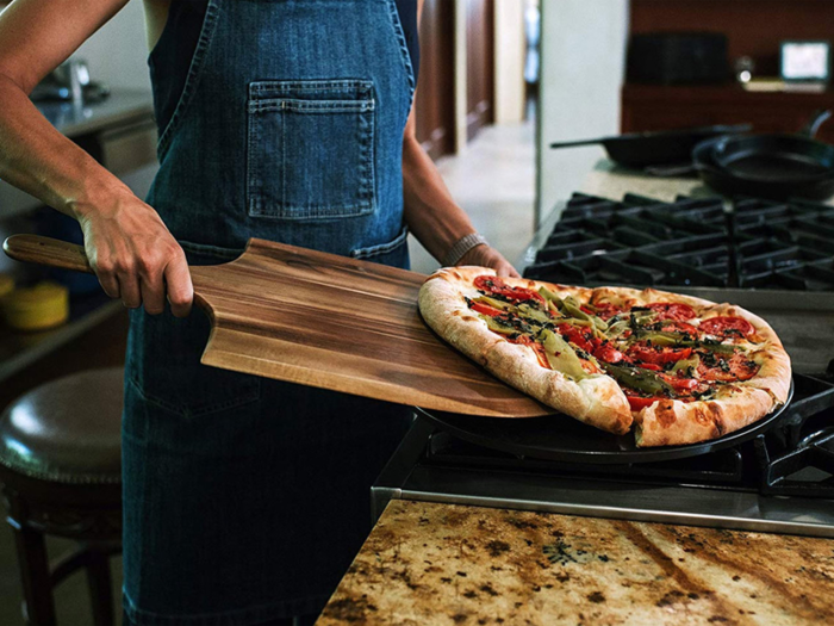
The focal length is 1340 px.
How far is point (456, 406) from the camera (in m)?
1.15
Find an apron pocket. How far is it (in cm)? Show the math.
Location: (181, 357)
Edges: (180, 242), (192, 416)
Size in the image = sqrt((192 - 180)^2 + (416 - 242)^2) = 174 px
True size ≈ 19.6 cm
Distance from the camera = focal length * true size / size in the image = 1340 * 19.6 / 174 = 150.9 cm
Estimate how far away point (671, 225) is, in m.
1.96
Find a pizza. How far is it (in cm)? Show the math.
Location: (616, 353)
Edges: (419, 307), (788, 392)
Size in the image = sqrt((788 - 419)^2 + (392 - 307)^2) = 379 px
True size ≈ 36.2 cm
Distance from the camera = focal length * true size / size in the image = 1340 * 36.2 / 379 = 128.0 cm
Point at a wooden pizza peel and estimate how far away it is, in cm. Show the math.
Location: (323, 326)
Edges: (8, 240), (552, 411)
Size in the image = sqrt((552 - 8)^2 + (411 - 240)^2) = 570 px
True size ≈ 53.3 cm
Distance from the camera = focal length * true size / size in the image = 1340 * 53.3 / 570 = 125.3 cm
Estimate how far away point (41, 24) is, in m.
1.34
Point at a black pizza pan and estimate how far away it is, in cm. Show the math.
Location: (580, 438)
Edges: (416, 409), (777, 423)
Size in the image = sqrt((777 - 416)^2 + (423 - 409)^2) = 361 px
True size ≈ 31.3 cm
Distance from the camera = focal length * true size / size in the image = 1340 * 31.3 / 361 = 116.2 cm
